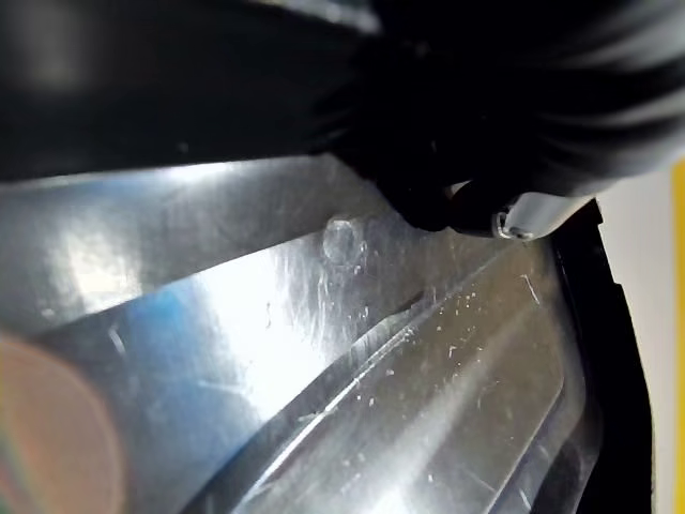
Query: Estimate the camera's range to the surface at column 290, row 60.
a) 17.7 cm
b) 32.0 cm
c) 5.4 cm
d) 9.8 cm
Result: c
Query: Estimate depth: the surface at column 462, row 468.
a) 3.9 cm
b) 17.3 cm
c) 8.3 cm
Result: c
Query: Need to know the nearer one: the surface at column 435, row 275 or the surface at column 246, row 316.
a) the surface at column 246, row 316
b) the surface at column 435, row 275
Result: a
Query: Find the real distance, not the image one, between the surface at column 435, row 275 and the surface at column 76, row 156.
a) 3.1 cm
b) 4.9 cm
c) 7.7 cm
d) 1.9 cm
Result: c
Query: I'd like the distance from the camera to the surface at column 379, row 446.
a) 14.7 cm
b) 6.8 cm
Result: b
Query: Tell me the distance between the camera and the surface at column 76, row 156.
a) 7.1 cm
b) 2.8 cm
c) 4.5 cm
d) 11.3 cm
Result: c
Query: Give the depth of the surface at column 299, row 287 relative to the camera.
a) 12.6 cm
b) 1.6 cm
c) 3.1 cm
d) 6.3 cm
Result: d
